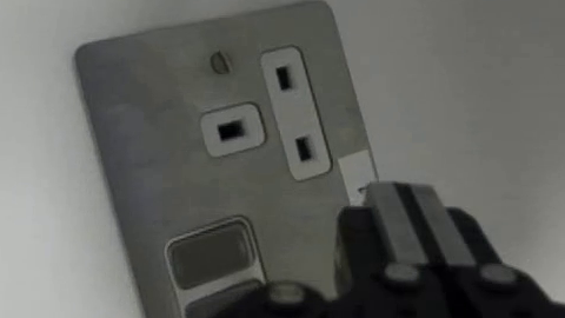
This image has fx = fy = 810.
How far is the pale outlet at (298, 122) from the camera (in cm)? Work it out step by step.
Real size ≈ 4.0 cm
Opposite edges: (278, 48), (313, 177)
Size in pixels = sqrt((313 - 278)^2 + (177 - 48)^2) = 134 px
Depth = focal length * real size / size in pixels = 810 * 4.0 / 134 = 24.2 cm
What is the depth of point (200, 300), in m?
0.22
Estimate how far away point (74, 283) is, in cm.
20.8
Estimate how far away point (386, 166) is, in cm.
25.7
